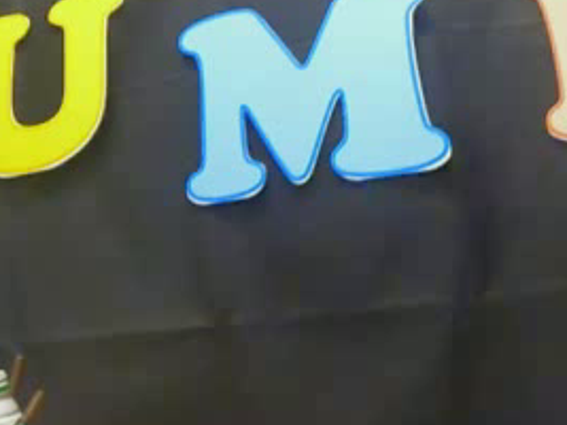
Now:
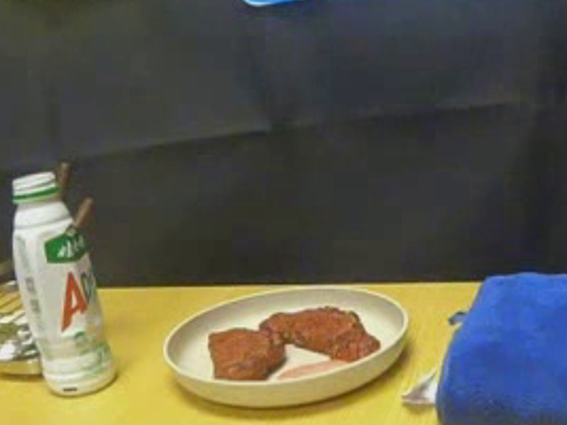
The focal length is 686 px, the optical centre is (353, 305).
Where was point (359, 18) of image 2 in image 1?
[293, 218]
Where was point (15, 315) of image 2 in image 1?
out of view
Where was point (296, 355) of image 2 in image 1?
out of view
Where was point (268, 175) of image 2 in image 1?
[208, 364]
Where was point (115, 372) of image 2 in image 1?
out of view
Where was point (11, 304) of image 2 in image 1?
out of view
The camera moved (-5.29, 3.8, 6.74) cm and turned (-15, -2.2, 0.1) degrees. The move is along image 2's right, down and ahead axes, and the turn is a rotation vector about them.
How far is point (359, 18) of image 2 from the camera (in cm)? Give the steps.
In image 1: (293, 218)
Lens distortion: too large to triangulate
Depth ≈ 73.4 cm
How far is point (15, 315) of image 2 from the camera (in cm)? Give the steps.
In image 1: out of view, so can't triangulate
Depth ≈ 60.2 cm
